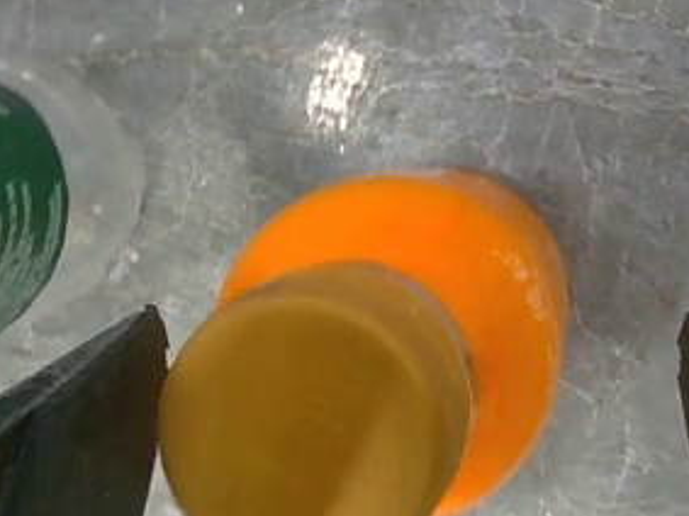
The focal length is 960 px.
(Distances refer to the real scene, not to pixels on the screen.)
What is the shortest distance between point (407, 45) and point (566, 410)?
3.84 inches

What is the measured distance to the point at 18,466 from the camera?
102 mm

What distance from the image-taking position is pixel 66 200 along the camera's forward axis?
203 millimetres

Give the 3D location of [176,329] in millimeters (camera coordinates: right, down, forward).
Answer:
(-43, 18, 256)

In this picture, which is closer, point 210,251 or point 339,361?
point 339,361

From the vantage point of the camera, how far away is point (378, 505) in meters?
0.12

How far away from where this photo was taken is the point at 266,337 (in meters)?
0.12

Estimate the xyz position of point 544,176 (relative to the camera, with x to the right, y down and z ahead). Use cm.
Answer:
(4.8, -2.0, 22.6)

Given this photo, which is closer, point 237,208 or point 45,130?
point 45,130

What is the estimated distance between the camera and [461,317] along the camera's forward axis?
0.14 m

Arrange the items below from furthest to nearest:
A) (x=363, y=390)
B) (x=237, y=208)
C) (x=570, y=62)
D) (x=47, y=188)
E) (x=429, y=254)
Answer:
(x=237, y=208), (x=570, y=62), (x=47, y=188), (x=429, y=254), (x=363, y=390)

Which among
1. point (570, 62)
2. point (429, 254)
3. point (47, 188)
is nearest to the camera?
point (429, 254)

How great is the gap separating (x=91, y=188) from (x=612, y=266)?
12.1 cm

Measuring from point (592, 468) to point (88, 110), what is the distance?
0.485 feet

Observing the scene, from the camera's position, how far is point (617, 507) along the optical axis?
0.759 feet

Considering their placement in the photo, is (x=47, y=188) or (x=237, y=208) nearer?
(x=47, y=188)

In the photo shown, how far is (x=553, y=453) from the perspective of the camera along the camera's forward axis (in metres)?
0.23

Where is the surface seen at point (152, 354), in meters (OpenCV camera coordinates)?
(-0.029, 0.014, 0.148)

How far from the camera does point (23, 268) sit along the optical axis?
191mm

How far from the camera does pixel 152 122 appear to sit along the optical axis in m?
0.25

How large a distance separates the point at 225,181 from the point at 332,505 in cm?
13.8

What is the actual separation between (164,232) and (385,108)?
0.220ft

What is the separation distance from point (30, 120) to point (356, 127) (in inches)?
3.06
